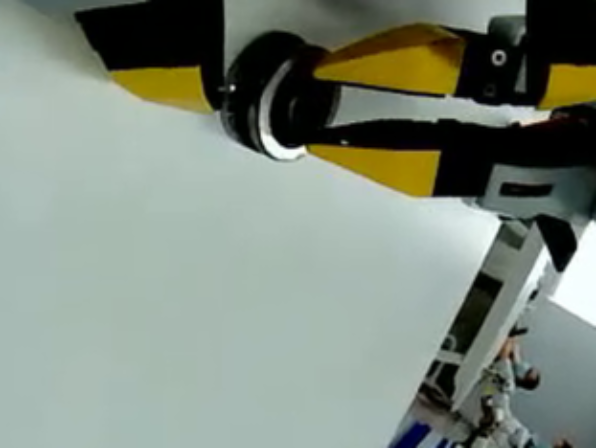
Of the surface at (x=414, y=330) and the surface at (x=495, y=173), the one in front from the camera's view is the surface at (x=495, y=173).
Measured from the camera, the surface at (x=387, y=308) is 0.377 m away.
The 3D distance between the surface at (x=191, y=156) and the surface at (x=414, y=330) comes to 0.410 m.
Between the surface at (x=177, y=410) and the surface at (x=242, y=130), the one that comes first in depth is the surface at (x=242, y=130).
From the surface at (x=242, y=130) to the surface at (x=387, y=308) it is 0.273 m.
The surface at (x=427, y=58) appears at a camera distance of 0.130 m.
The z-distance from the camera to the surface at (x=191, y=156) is 0.145 m.
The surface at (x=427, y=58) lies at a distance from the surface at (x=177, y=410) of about 0.180 m.
